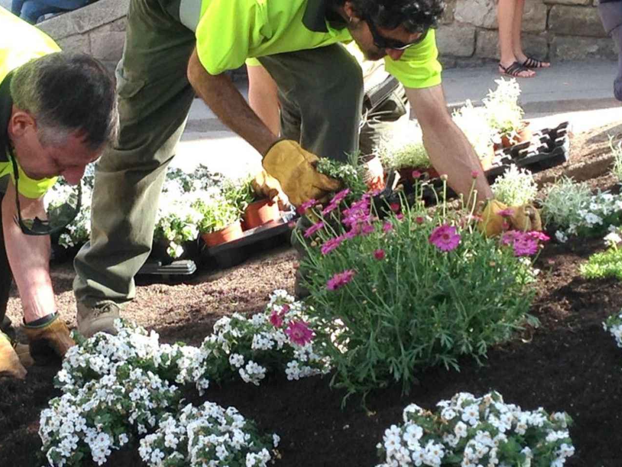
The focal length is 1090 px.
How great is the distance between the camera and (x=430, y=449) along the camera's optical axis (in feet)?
7.71

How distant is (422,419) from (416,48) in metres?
1.59

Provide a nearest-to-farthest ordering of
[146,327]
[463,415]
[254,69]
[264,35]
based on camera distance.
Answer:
1. [463,415]
2. [264,35]
3. [146,327]
4. [254,69]

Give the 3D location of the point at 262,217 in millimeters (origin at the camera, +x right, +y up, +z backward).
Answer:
(-240, 78, -5405)

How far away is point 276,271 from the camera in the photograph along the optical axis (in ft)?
16.2

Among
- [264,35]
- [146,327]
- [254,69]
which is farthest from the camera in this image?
[254,69]

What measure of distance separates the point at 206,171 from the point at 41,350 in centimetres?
223

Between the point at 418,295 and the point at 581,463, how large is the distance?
1.80 ft

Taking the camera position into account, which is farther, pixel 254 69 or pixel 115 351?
pixel 254 69

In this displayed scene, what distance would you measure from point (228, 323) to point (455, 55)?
659 centimetres

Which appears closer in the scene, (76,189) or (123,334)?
(123,334)

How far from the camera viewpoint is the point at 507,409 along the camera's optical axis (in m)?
2.41

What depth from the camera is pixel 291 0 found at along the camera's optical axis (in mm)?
3397

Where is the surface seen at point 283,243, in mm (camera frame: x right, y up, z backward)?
(-137, -51, -5358)

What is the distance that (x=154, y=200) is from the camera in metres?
4.28

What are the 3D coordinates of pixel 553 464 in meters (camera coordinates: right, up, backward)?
(0.52, -0.50, -2.36)

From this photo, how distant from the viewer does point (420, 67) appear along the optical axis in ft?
12.0

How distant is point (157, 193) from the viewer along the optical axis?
14.1 feet

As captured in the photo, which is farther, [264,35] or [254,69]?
[254,69]

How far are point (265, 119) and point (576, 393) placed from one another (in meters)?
2.98

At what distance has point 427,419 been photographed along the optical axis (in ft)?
7.96

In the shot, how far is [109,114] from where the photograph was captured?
3.00 m

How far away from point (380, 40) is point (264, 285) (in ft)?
5.68
